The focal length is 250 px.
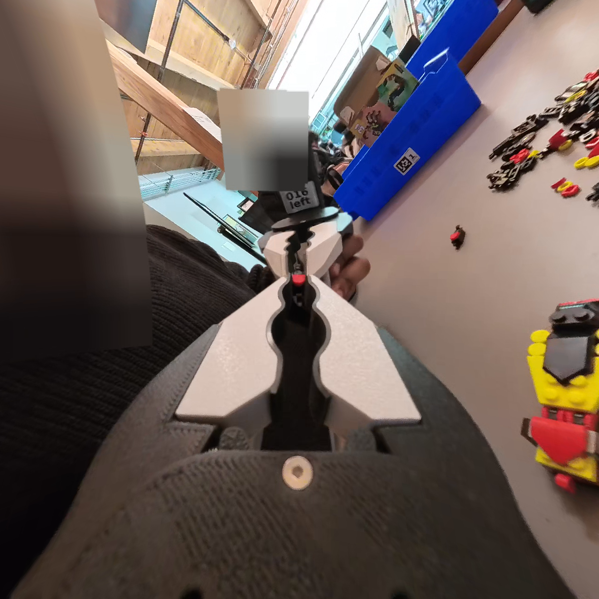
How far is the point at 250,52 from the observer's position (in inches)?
194.25

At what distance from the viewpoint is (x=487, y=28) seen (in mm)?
597

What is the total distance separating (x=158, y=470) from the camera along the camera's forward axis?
0.176ft

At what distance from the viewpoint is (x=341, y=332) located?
0.092 m

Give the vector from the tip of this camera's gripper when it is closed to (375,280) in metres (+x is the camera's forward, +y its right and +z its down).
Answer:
(0.216, 0.111, -0.014)

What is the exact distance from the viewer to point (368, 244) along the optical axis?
490mm

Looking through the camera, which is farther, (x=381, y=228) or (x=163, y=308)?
(x=381, y=228)

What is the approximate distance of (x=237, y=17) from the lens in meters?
4.097

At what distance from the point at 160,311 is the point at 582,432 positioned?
28.4 cm

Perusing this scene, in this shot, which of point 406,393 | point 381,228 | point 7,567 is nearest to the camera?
point 406,393

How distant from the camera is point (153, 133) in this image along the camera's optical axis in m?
4.133

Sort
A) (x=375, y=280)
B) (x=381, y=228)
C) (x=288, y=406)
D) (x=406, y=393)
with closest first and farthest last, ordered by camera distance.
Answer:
(x=406, y=393) → (x=288, y=406) → (x=375, y=280) → (x=381, y=228)

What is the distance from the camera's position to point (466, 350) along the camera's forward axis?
0.176 m

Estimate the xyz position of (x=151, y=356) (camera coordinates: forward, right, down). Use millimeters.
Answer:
(211, -124, 48)

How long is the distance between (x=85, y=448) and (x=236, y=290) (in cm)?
21.8

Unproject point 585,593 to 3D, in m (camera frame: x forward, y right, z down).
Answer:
(0.085, 0.096, 0.099)

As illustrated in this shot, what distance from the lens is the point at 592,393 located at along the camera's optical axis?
0.100 meters

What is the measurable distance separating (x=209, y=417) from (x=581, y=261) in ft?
0.698

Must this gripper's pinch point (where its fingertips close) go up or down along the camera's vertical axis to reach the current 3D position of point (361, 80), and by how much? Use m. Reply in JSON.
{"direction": "up", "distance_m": 0.471}

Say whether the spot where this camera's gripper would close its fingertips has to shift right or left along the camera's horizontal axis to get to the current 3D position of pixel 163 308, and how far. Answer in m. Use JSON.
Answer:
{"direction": "left", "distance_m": 0.133}

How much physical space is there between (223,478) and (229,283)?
1.046 ft

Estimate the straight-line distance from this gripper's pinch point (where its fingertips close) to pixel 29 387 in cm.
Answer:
18.4

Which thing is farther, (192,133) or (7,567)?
(192,133)

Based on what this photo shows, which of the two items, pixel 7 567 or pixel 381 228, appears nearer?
pixel 7 567

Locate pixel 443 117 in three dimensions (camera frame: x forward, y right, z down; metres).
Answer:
(0.441, 0.252, -0.319)

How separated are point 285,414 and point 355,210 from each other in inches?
18.65

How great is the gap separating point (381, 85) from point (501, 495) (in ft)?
2.239
